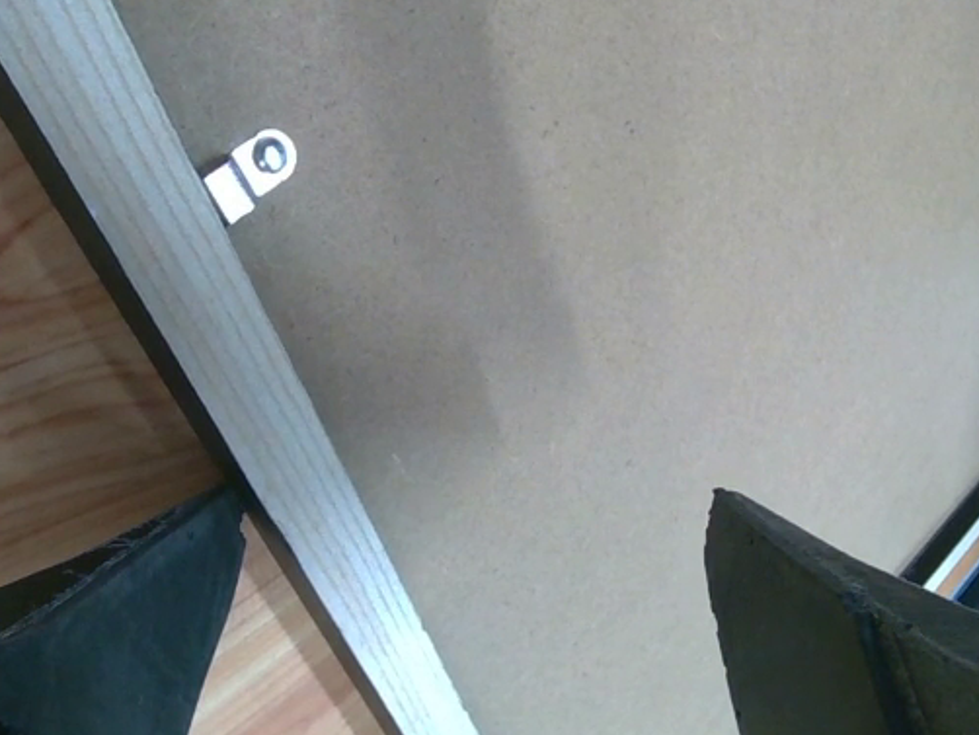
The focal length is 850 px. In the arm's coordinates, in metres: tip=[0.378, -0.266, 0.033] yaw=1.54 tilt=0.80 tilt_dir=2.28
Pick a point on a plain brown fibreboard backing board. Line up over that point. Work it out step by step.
Plain brown fibreboard backing board: at (640, 264)
Spot straight below the gripper: (392, 461)
Error right in the picture ~ 0.067 m
Error up in the picture ~ 0.031 m
Picture right, in the arm's axes = (cos(yaw), sin(yaw)) = (cos(1.54), sin(1.54)) = (0.031, 1.000)
Picture up, in the arm's axes = (-sin(yaw), cos(yaw)) = (-1.000, 0.031)
Move = error right * picture right + error up * picture up = 0.067 * (0.031, 1.000) + 0.031 * (-1.000, 0.031) = (-0.029, 0.068) m
New position = tip + move = (0.378, -0.266) + (-0.029, 0.068) = (0.349, -0.198) m
Distance to move = sqrt((-0.029)**2 + 0.068**2) = 0.074 m
Already lined up (within 0.02 m)? 0.074 >= 0.02, so no
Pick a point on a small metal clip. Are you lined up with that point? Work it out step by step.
Small metal clip: at (256, 170)
Spot straight below the gripper: (392, 461)
Error right in the picture ~ -0.025 m
Error up in the picture ~ 0.057 m
Picture right, in the arm's axes = (cos(yaw), sin(yaw)) = (cos(1.54), sin(1.54)) = (0.031, 1.000)
Picture up, in the arm's axes = (-sin(yaw), cos(yaw)) = (-1.000, 0.031)
Move = error right * picture right + error up * picture up = -0.025 * (0.031, 1.000) + 0.057 * (-1.000, 0.031) = (-0.058, -0.023) m
New position = tip + move = (0.378, -0.266) + (-0.058, -0.023) = (0.320, -0.289) m
Distance to move = sqrt((-0.058)**2 + (-0.023)**2) = 0.062 m
Lined up (within 0.02 m)? 0.062 >= 0.02, so no
